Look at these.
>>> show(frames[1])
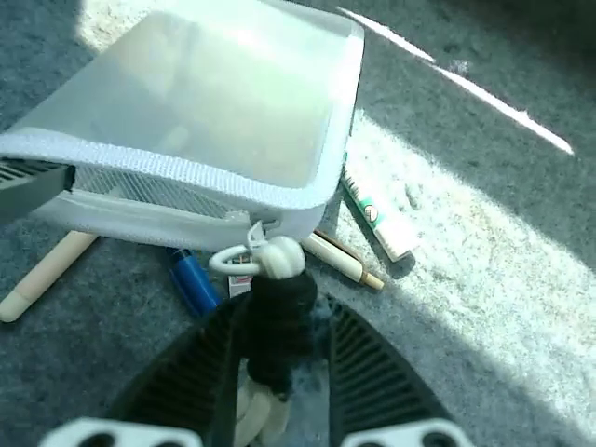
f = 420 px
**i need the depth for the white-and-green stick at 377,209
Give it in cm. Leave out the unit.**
24

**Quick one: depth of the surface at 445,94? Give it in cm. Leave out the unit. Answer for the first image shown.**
30

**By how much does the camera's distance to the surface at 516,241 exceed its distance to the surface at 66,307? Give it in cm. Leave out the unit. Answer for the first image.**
4

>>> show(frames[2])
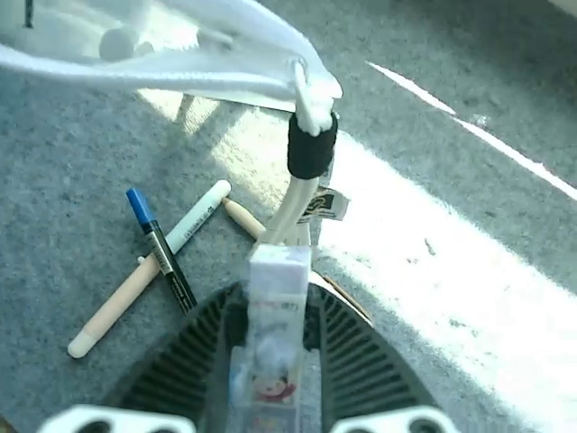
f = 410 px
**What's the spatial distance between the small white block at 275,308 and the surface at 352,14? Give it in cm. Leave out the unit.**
31

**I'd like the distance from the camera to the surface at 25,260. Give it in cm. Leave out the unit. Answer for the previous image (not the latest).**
23

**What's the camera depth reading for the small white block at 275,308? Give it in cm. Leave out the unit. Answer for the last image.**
12

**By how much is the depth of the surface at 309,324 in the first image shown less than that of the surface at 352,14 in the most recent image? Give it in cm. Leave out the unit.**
24

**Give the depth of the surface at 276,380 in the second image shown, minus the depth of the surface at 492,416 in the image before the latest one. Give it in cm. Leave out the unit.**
-11

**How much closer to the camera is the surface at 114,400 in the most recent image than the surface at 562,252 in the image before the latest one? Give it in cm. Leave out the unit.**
19

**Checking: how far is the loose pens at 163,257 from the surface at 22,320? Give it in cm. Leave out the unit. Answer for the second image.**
10

